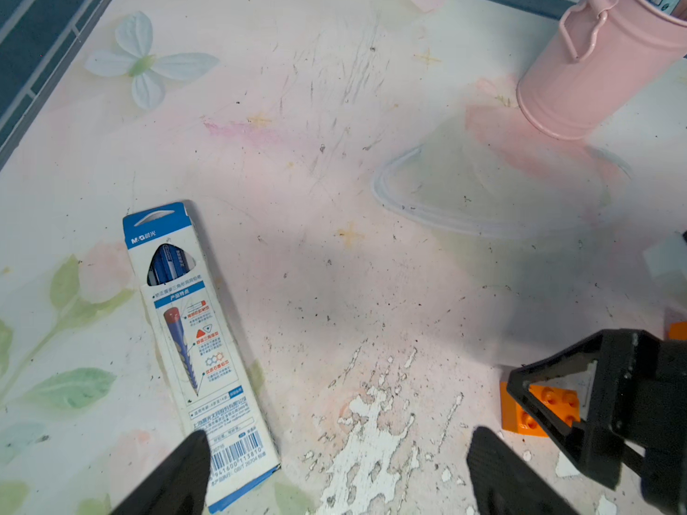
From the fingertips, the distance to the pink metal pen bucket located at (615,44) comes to 33.3 centimetres.
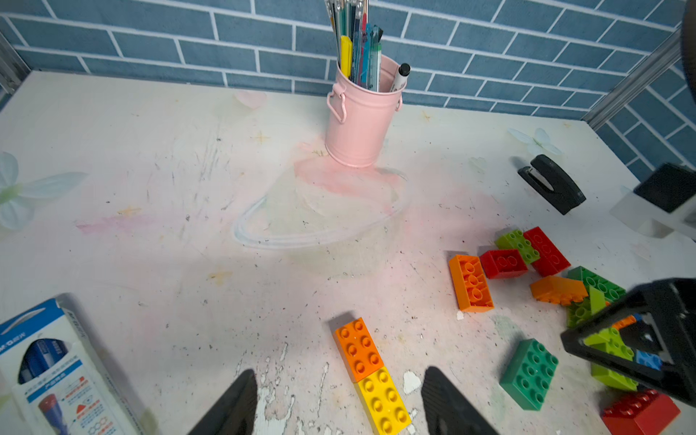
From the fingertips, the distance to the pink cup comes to 29.4 centimetres.
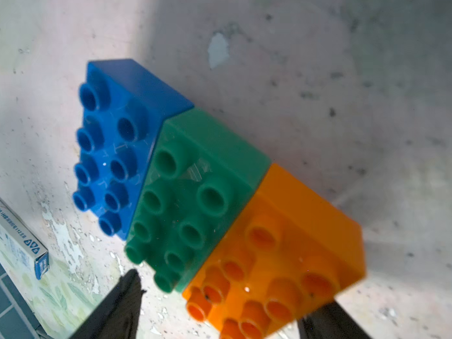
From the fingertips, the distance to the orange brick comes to 4.9 centimetres.
